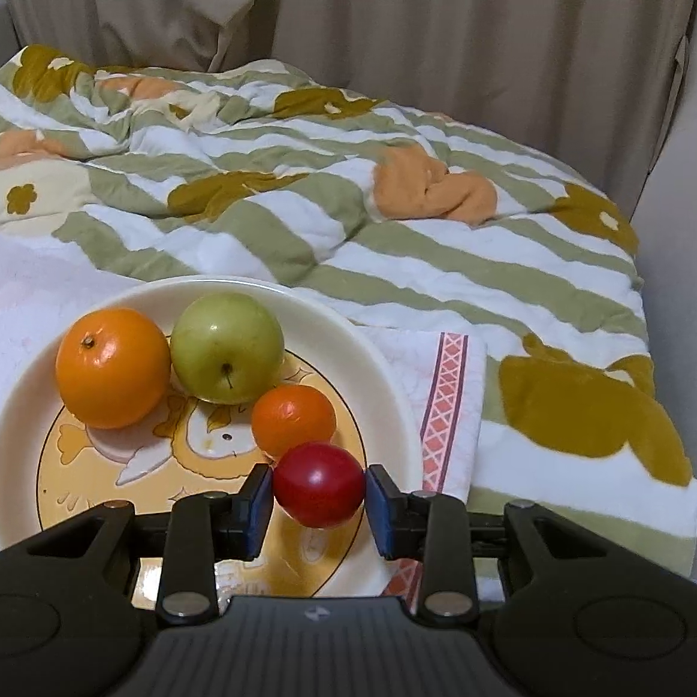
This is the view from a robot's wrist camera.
**Question:** With 12 o'clock as straight ahead, which is closer to the direction of the plate at (51, 469) for a viewer at the camera looking where it looks: 9 o'clock or 3 o'clock? Answer in JSON.
**Answer:** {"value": "9 o'clock"}

**Question:** To find the plate at (51, 469) in a copy of this photo flipped top-to-bottom, should you look on the left or right? Answer in JSON.
**Answer:** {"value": "left"}

